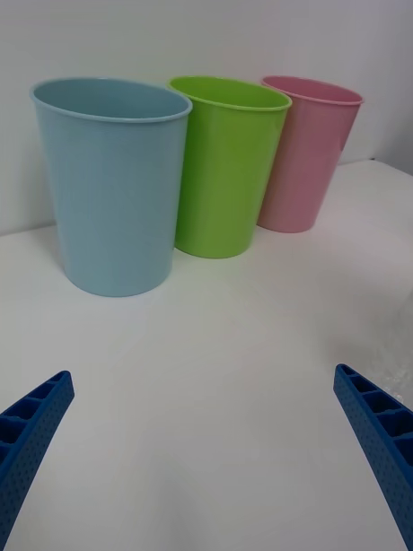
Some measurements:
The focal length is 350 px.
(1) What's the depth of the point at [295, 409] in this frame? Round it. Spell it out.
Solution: Thirty-six centimetres.
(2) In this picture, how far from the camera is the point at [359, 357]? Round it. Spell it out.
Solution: Forty-two centimetres.
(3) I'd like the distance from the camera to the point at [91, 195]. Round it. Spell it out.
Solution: Thirty-seven centimetres.
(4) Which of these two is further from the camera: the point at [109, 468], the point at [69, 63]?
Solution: The point at [69, 63].
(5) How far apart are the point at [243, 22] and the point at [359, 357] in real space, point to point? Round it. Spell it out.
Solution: Fifty-four centimetres.
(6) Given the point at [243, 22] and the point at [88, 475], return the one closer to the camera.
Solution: The point at [88, 475].
